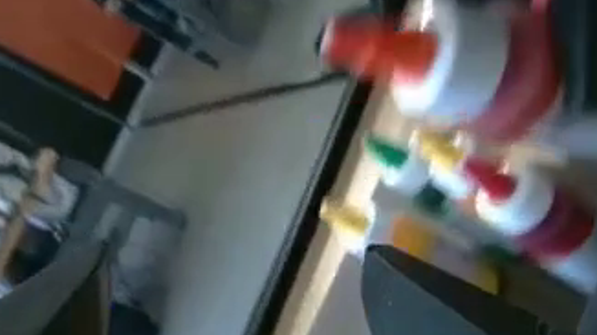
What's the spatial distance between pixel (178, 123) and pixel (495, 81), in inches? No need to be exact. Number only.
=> 171
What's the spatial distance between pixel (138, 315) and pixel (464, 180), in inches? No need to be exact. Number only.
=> 111
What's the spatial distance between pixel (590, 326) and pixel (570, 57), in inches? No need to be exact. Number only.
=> 7
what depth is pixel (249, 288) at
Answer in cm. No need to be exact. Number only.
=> 244
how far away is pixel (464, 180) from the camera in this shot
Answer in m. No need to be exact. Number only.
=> 0.30
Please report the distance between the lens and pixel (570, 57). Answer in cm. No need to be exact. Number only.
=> 15
